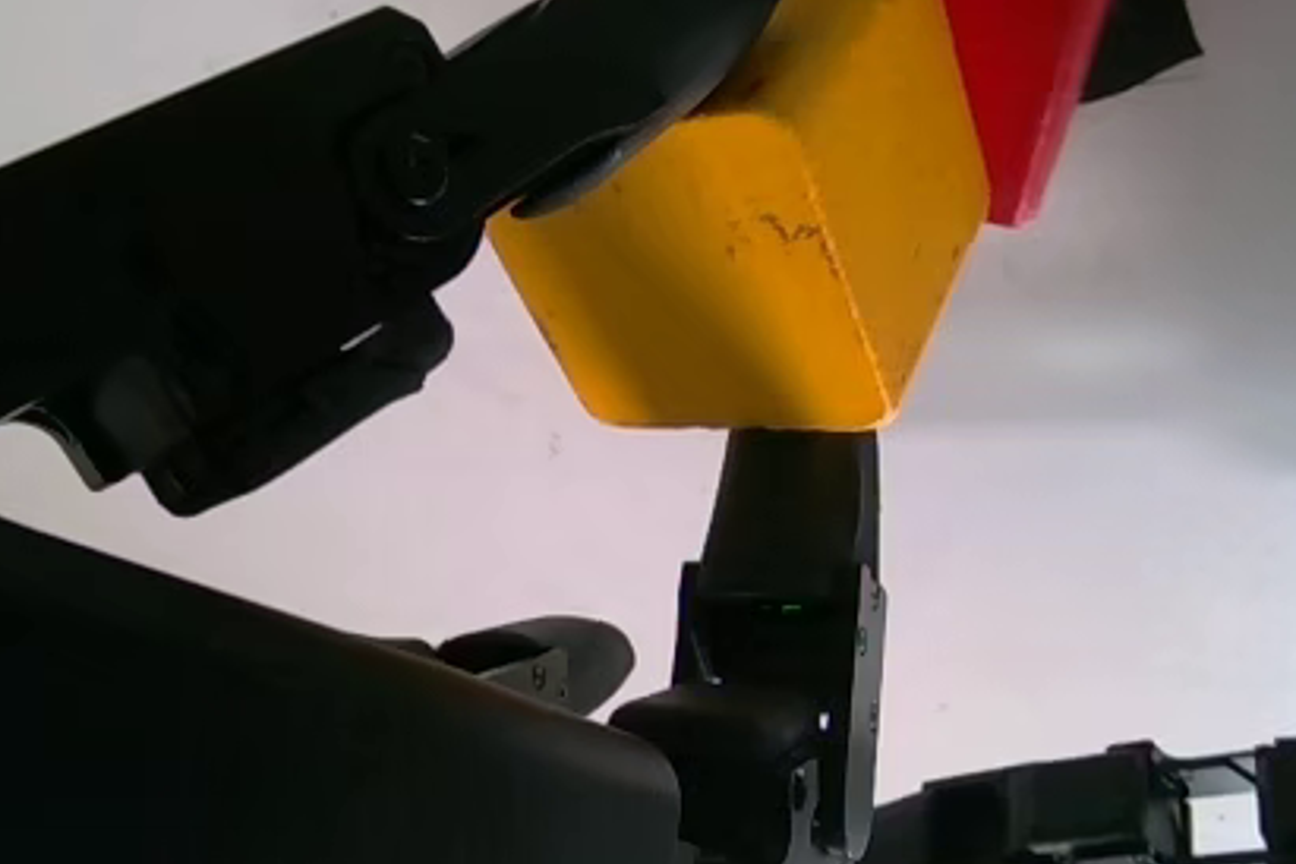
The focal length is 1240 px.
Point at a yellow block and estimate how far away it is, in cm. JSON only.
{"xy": [755, 279], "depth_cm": 14.0}
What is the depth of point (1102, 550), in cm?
29.7
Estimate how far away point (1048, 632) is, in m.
0.326
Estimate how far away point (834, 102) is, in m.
0.133
